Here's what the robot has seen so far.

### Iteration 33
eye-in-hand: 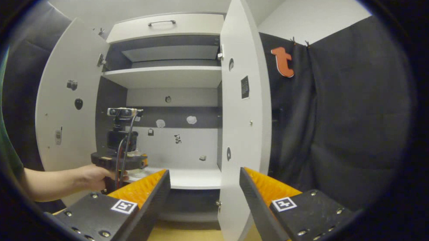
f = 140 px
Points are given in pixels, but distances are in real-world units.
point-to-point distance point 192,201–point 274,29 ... 250.3 cm
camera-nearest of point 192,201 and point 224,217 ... point 224,217

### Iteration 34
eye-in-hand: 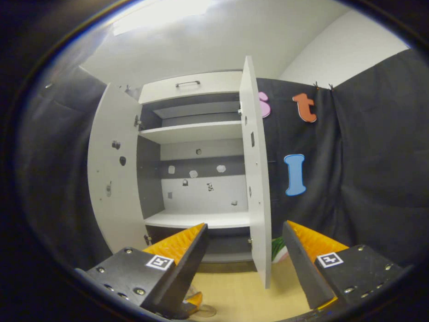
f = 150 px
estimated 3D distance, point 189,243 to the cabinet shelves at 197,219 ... 57.5 cm

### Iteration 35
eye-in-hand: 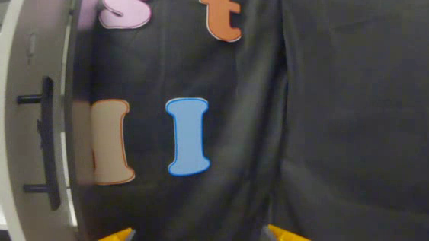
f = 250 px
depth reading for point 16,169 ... 16.7 cm

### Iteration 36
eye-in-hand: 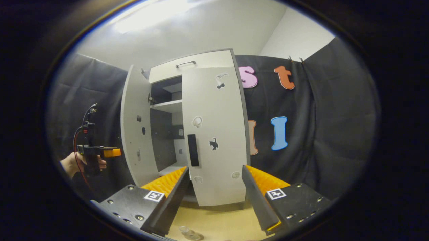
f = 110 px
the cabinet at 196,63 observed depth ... 51.4 cm
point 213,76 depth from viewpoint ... 47.0 cm
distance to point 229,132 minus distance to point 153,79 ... -8.9 cm
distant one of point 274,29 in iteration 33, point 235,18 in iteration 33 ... point 274,29 in iteration 33

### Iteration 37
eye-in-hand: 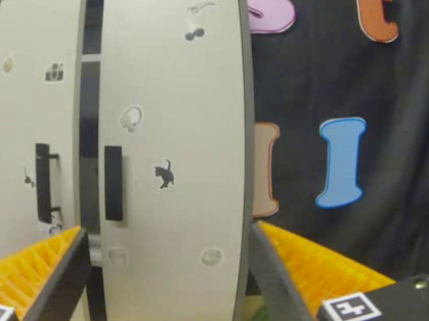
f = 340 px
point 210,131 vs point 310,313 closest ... point 310,313
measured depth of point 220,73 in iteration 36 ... 47.1 cm
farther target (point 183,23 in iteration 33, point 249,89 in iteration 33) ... point 183,23 in iteration 33
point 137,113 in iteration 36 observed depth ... 39.9 cm
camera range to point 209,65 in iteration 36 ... 50.3 cm
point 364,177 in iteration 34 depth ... 59.7 cm
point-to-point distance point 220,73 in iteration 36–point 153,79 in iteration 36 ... 39.7 cm
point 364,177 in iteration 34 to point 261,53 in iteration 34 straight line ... 252.6 cm
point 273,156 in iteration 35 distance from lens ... 103.3 cm
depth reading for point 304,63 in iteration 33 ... 90.9 cm
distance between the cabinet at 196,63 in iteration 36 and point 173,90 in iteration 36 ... 30.9 cm
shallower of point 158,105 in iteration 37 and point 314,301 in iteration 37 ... point 314,301 in iteration 37
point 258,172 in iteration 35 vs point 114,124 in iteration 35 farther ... point 258,172 in iteration 35
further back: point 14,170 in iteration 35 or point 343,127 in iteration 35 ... point 343,127 in iteration 35
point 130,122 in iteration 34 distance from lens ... 52.1 cm
